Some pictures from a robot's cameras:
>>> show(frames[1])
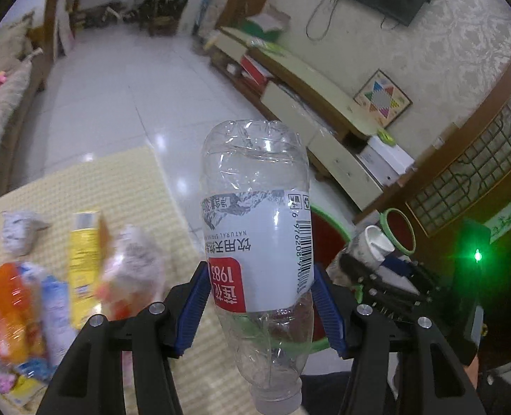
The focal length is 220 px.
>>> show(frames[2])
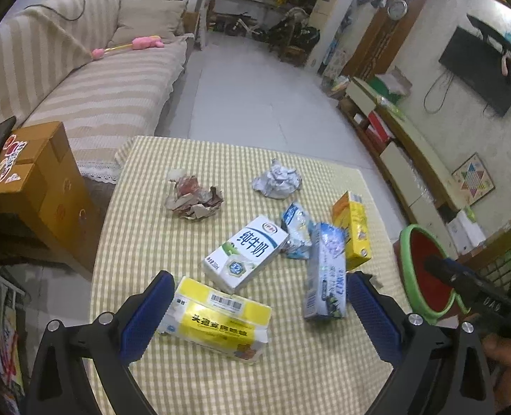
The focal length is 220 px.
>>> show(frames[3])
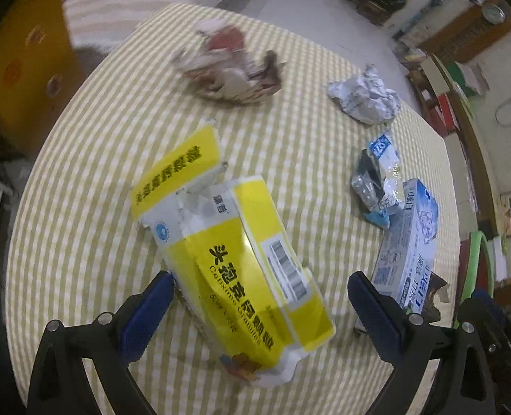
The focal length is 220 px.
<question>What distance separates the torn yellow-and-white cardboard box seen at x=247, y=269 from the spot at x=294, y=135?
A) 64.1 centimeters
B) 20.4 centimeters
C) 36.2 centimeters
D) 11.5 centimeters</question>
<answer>D) 11.5 centimeters</answer>
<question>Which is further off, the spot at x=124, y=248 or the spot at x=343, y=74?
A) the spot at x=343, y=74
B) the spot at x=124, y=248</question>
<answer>A) the spot at x=343, y=74</answer>
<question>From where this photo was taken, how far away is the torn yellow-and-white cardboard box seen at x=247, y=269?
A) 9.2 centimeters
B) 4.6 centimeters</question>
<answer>A) 9.2 centimeters</answer>
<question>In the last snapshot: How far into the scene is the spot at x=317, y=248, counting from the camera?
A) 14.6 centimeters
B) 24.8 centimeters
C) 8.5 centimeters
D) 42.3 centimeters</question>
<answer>A) 14.6 centimeters</answer>
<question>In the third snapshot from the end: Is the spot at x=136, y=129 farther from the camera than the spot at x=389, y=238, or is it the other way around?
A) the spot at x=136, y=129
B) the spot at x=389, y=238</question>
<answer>A) the spot at x=136, y=129</answer>
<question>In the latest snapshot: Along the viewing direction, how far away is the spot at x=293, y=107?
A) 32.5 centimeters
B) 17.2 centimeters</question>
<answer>B) 17.2 centimeters</answer>
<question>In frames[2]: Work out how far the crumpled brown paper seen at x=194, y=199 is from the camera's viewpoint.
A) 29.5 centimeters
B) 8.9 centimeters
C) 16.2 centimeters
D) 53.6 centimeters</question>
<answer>A) 29.5 centimeters</answer>
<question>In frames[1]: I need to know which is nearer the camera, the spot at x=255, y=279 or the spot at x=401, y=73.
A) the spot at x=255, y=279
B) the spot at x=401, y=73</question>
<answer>A) the spot at x=255, y=279</answer>
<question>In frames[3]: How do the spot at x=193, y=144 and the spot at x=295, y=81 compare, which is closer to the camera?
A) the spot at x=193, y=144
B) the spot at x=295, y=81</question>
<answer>A) the spot at x=193, y=144</answer>
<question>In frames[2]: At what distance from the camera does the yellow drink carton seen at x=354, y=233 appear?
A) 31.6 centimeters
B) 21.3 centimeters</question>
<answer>A) 31.6 centimeters</answer>
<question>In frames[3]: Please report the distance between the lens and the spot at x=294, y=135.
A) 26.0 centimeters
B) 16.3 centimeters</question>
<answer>B) 16.3 centimeters</answer>
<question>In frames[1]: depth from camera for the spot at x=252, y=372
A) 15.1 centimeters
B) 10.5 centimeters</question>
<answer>B) 10.5 centimeters</answer>
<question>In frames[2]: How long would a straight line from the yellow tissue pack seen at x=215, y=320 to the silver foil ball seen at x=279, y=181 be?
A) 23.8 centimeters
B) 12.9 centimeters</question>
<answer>A) 23.8 centimeters</answer>
